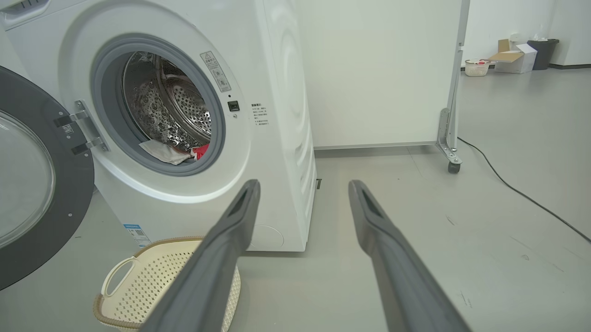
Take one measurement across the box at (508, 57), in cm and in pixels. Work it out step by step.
Real size ~ 37.8 cm
Edge pixels: (495, 54), (533, 63)
Size in pixels = sqrt((533 - 495)**2 + (63 - 54)**2) = 39 px
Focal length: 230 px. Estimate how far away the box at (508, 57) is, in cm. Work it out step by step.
Distance = focal length * real size / size in pixels = 230 * 37.8 / 39 = 222.9 cm
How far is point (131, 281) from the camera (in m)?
0.539
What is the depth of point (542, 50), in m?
2.197
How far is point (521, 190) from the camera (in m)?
0.750
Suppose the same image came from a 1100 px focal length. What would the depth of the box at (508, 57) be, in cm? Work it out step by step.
Distance = focal length * real size / size in pixels = 1100 * 37.8 / 39 = 1066.2 cm
